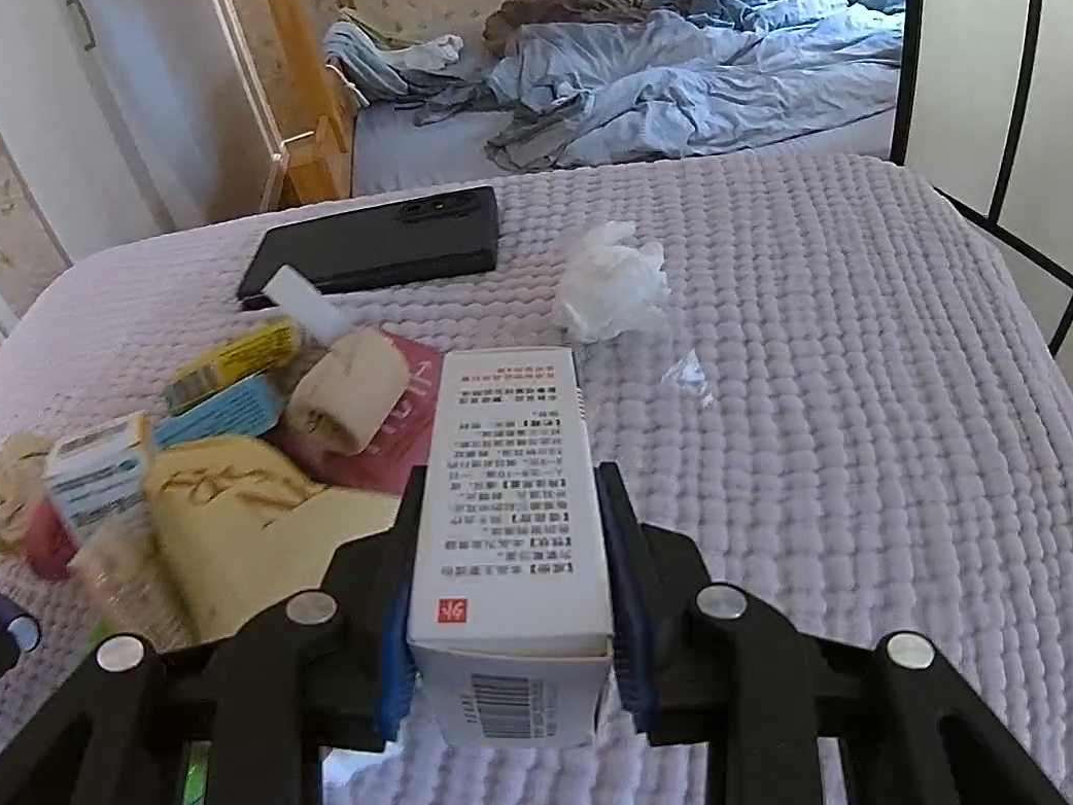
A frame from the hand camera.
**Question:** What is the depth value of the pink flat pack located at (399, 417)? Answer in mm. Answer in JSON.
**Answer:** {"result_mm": 256}

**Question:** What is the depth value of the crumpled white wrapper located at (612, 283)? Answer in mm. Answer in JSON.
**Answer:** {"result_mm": 272}

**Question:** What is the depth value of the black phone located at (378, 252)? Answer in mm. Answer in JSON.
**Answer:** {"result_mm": 360}

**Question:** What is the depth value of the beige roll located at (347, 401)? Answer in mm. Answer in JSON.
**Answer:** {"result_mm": 231}

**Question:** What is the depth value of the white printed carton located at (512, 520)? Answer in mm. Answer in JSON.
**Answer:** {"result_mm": 97}

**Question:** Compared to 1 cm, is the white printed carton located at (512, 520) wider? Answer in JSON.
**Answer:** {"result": true}

